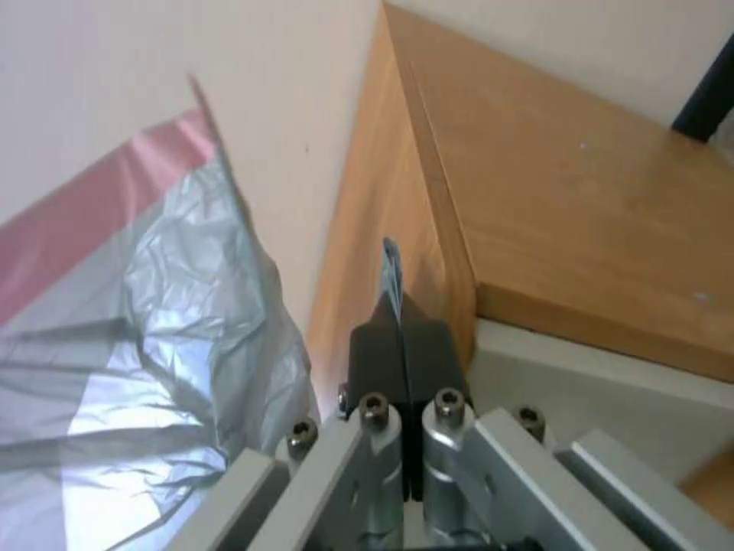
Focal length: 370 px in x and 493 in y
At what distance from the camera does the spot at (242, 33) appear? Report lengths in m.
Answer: Close to 0.389 m.
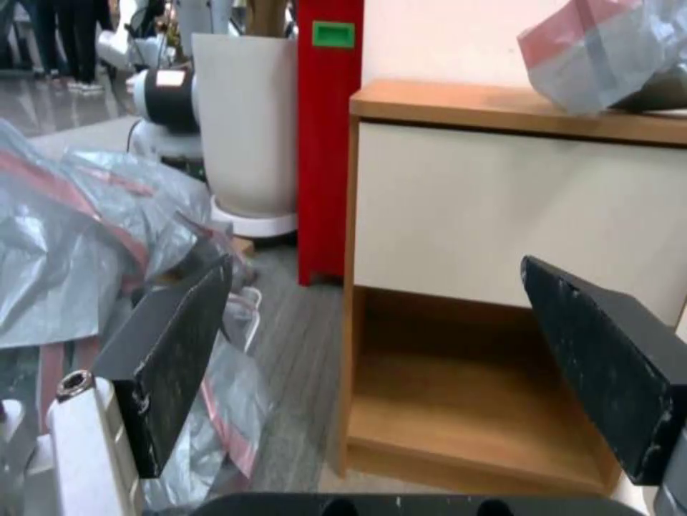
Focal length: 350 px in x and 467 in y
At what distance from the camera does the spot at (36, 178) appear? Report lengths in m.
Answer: Close to 0.479 m.
